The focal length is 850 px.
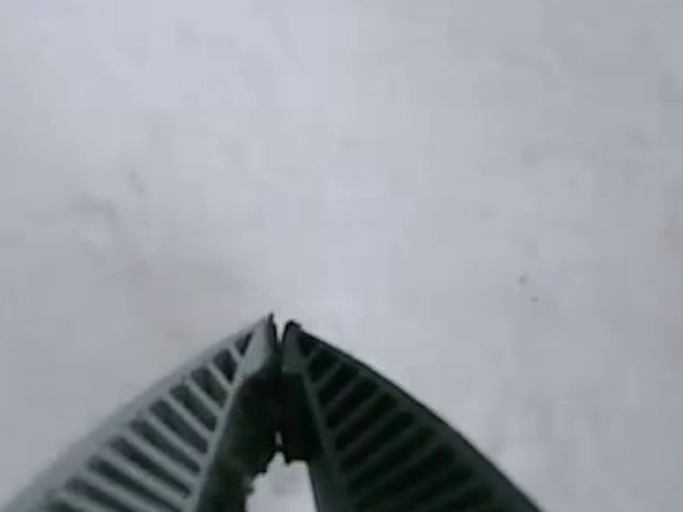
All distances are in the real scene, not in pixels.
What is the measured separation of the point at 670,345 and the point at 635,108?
3.6 centimetres

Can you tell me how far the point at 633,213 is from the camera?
12.9cm

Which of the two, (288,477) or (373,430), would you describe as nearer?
(373,430)

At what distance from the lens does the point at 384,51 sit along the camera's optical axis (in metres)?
0.13

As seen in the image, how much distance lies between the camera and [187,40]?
12.8 centimetres

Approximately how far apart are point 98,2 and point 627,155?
0.08 meters

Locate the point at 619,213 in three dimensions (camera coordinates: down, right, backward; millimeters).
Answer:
(-6, 41, -129)

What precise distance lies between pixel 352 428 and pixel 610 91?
62mm

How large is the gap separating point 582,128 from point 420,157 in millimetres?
24

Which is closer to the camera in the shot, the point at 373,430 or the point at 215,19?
the point at 373,430

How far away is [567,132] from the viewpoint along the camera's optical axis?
0.13 metres

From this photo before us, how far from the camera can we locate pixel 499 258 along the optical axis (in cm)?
13.1

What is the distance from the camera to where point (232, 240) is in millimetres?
132

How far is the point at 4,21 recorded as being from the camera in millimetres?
129

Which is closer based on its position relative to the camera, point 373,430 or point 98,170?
point 373,430

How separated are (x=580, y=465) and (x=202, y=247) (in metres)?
0.07

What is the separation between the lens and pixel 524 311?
0.432 feet

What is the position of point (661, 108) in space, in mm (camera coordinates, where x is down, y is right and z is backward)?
(-22, 47, -126)

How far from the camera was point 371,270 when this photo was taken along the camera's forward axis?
132mm

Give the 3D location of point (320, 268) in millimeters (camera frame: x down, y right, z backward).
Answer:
(2, -3, -132)

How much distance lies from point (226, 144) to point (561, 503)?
0.247ft
